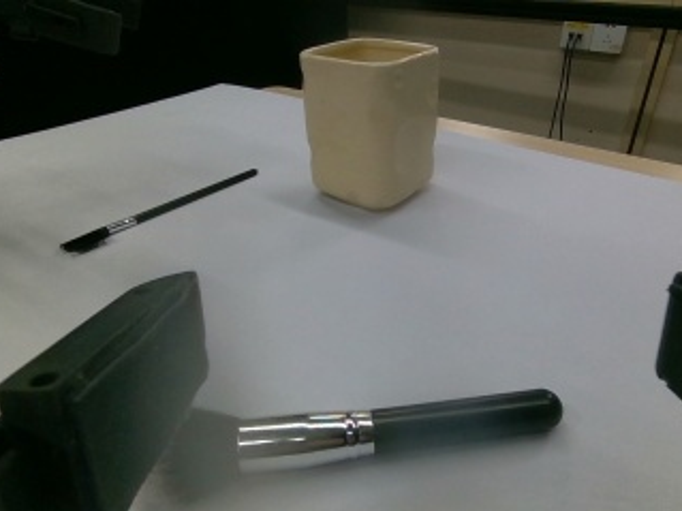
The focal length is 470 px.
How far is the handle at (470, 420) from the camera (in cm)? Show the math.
Actual span ≈ 7.6 cm
Opposite edges: (375, 432), (561, 409)
Span in pixels = sqrt((561 - 375)^2 + (432 - 409)^2) = 187 px
Distance from the camera = focal length * actual span / span in pixels = 470 * 7.6 / 187 = 19.1 cm
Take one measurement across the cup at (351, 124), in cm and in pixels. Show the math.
Actual span ≈ 9.5 cm
Opposite edges: (306, 124), (435, 124)
Span in pixels = 435 - 306 = 129 px
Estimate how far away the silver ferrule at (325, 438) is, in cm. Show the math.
Actual span ≈ 5.1 cm
Opposite edges: (237, 446), (374, 434)
Span in pixels = sqrt((374 - 237)^2 + (446 - 434)^2) = 138 px
Distance from the camera = focal length * actual span / span in pixels = 470 * 5.1 / 138 = 17.4 cm
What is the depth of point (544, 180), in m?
0.400
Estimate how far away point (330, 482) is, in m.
0.176
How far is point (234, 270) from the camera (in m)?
0.293
